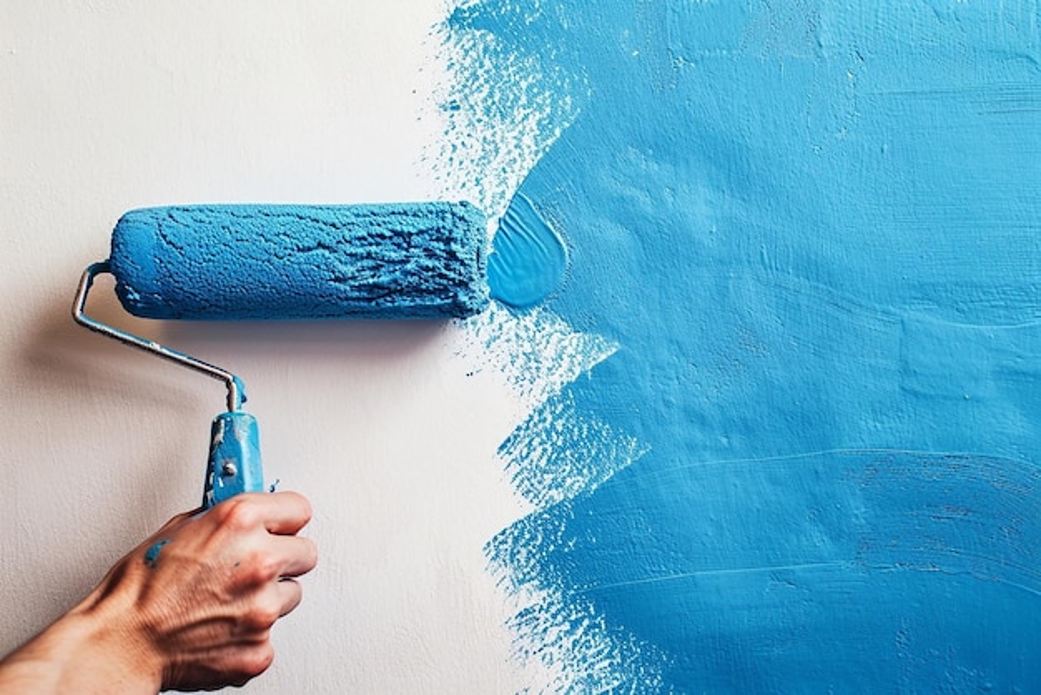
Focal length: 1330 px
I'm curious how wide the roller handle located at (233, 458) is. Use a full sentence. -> The roller handle located at (233, 458) is roughly 3 centimetres across.
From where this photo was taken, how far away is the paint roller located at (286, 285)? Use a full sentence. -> The z-distance from the camera to the paint roller located at (286, 285) is 75 centimetres.
